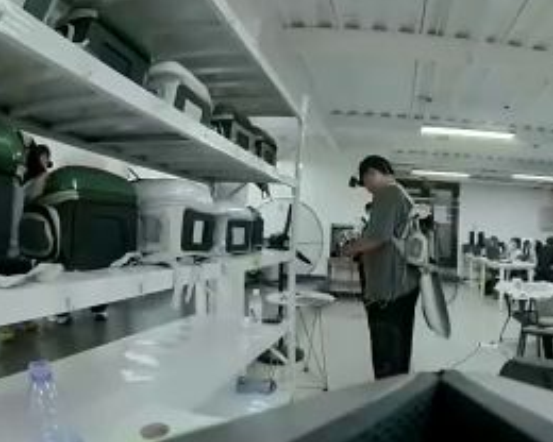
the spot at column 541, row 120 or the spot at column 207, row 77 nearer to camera the spot at column 207, row 77
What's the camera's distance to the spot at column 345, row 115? 13.9 feet
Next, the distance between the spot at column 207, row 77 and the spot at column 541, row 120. 12.6 feet
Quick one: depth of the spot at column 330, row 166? 15.4 feet
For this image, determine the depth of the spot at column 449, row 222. 13.7 feet
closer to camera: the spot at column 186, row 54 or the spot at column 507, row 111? the spot at column 186, row 54
